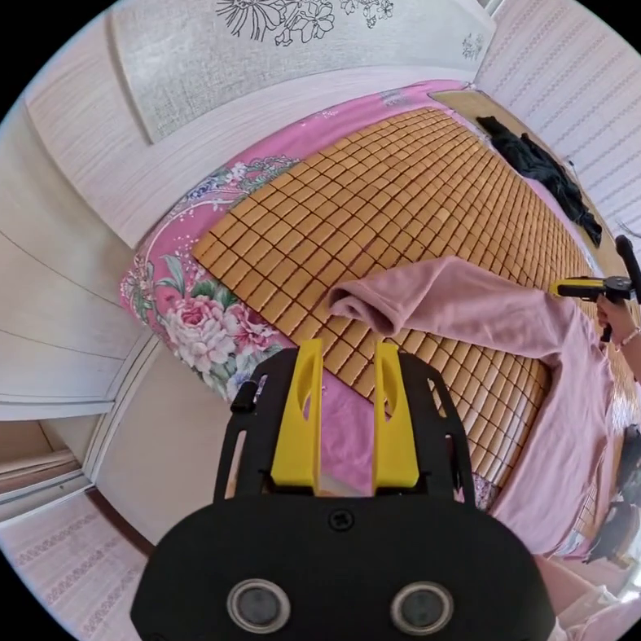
For the point at x=367, y=303 versus the point at x=438, y=248, closer to the camera is the point at x=367, y=303.
The point at x=232, y=151 has a depth from the camera of 12 inches.
In this photo, of the point at x=399, y=465 and the point at x=527, y=347, the more distant one is the point at x=527, y=347.
In this image, the depth of the point at x=207, y=379 is roughly 10 inches.
The point at x=399, y=465 and the point at x=438, y=248 sit about 13 inches from each other.
Along the camera's viewing axis, the point at x=204, y=278 is 10 inches out.
